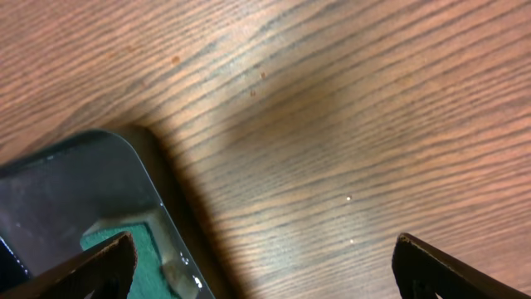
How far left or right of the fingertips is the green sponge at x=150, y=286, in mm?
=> 88 millimetres to the left
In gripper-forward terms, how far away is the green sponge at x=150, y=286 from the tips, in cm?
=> 7.3 centimetres
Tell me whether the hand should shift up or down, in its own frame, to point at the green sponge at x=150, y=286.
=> down
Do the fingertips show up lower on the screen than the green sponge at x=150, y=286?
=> no
